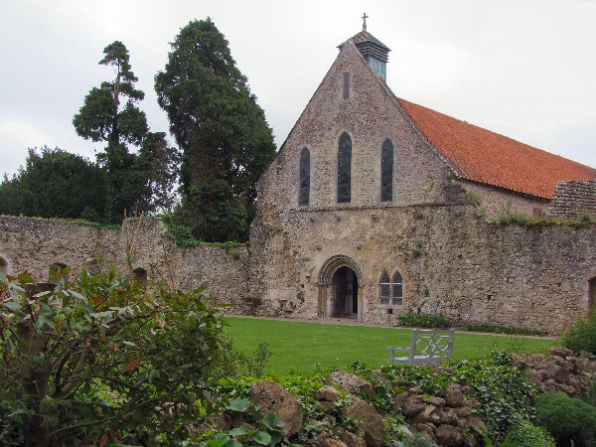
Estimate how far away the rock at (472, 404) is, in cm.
1057.8
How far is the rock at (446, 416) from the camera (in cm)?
984.4
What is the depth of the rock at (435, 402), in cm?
993.0
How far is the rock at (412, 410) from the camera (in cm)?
949.2
